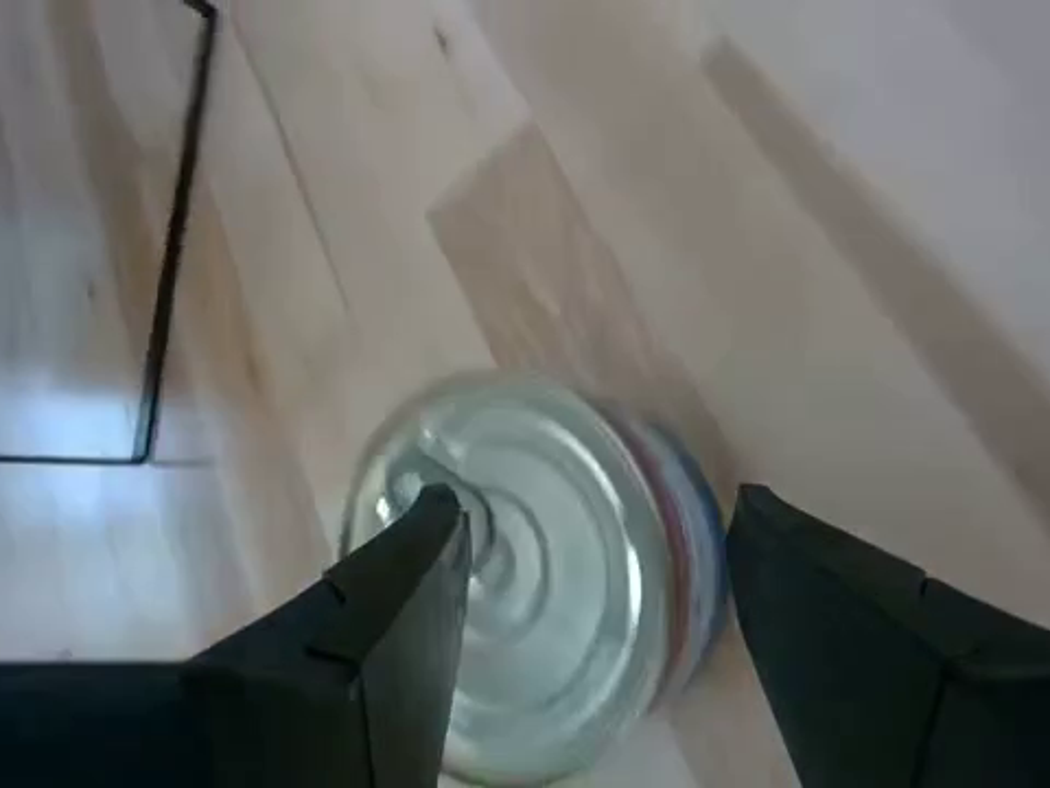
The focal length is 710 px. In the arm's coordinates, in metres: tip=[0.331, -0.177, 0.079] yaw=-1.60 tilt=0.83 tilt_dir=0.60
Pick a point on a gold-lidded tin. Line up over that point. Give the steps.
Gold-lidded tin: at (537, 574)
Going straight down, the gripper lands at: (671, 540)
Offset right in the picture: about -0.029 m
Offset up in the picture: about -0.006 m
Picture right, in the arm's axes = (cos(yaw), sin(yaw)) = (cos(-1.60), sin(-1.60)) = (-0.029, -1.000)
Picture up, in the arm's axes = (-sin(yaw), cos(yaw)) = (1.000, -0.029)
Move = offset right * picture right + offset up * picture up = -0.029 * (-0.029, -1.000) + (-0.006) * (1.000, -0.029) = (-0.005, 0.029) m
Goal = tip + move = (0.331, -0.177) + (-0.005, 0.029) = (0.326, -0.148) m
Length of the move = sqrt((-0.005)^2 + 0.029^2) = 0.029 m
Lined up to begin with (within 0.02 m)? 0.029 >= 0.02, so no
